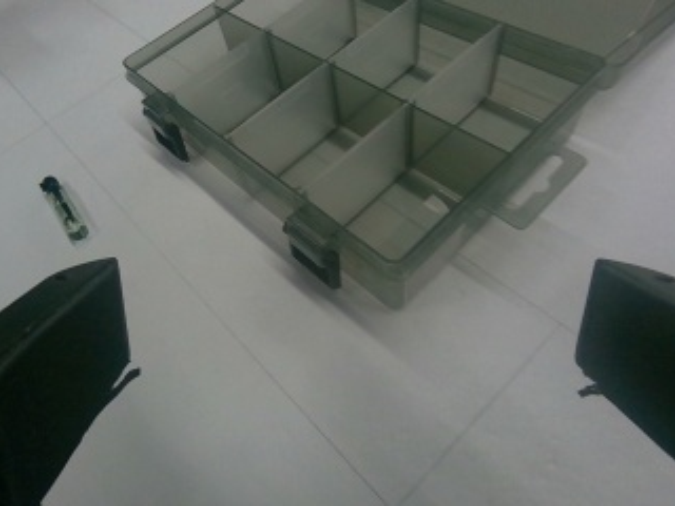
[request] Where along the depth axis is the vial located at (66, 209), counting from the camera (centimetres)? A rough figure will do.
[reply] 24 cm.
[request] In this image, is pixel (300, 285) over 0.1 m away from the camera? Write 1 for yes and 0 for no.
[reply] 1
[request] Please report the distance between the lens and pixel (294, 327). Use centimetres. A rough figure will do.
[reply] 19 cm.
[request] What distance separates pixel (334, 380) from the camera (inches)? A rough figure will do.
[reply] 7 in.
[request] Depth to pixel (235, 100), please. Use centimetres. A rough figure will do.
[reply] 25 cm.
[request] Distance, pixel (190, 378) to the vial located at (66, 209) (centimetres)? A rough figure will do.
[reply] 12 cm.
